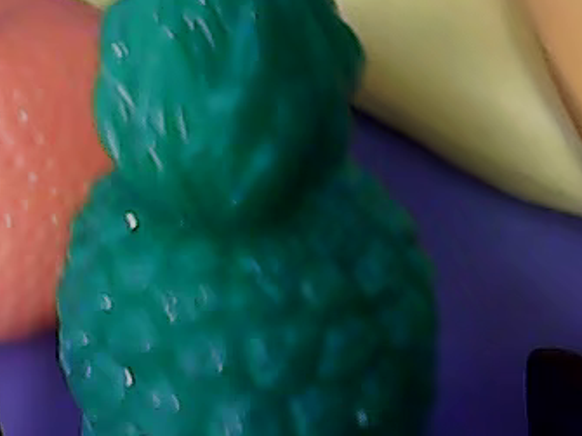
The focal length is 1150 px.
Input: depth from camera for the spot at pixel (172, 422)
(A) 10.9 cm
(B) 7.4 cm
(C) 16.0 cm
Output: A
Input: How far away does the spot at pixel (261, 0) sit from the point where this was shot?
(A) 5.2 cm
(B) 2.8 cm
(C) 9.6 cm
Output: C
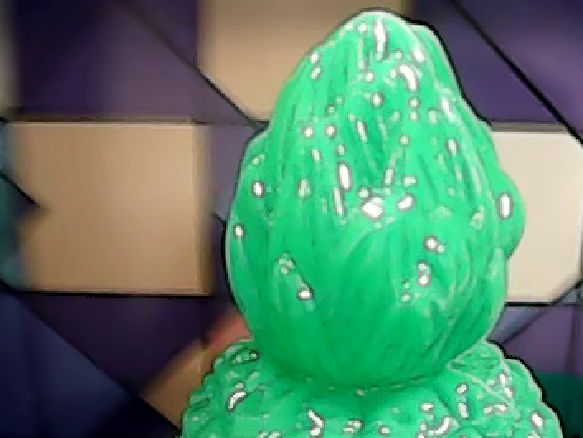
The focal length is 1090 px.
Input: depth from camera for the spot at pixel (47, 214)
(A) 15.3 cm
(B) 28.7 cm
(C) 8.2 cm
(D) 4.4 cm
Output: B
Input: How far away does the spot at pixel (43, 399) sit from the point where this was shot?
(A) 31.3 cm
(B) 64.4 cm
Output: A
